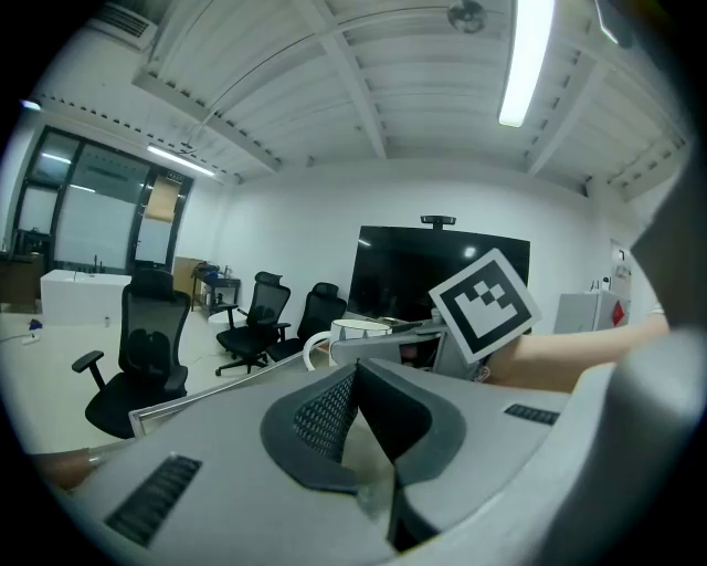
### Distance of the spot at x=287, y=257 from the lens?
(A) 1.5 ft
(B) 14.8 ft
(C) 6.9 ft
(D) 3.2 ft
(C)

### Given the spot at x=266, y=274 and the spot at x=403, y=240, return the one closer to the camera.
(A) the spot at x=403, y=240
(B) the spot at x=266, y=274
(A)

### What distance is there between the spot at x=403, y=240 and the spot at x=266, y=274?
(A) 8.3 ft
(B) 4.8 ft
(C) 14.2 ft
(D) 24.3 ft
(B)

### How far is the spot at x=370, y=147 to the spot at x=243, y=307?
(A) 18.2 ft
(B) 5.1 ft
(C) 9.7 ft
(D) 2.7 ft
(C)

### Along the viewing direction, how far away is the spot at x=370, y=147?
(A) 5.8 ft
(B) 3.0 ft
(A)

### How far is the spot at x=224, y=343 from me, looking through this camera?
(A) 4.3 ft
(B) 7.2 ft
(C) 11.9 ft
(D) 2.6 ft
(A)

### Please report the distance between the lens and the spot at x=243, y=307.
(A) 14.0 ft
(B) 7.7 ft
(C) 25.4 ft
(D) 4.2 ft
(B)

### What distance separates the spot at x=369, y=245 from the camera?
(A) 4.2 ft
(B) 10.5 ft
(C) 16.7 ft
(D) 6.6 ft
(A)

